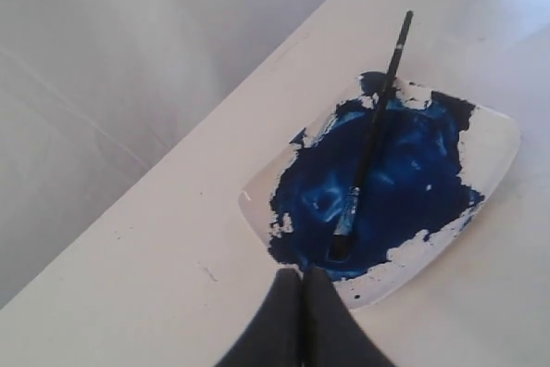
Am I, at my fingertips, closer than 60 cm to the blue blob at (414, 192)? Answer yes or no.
yes
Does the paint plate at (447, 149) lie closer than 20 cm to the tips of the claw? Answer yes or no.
no
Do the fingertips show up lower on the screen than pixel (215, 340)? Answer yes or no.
no
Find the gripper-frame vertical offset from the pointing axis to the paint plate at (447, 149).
5.2 cm down
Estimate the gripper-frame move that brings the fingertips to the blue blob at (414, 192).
10.9 cm right, 8.6 cm down, 29.0 cm forward
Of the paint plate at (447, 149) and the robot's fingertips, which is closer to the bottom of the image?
the robot's fingertips
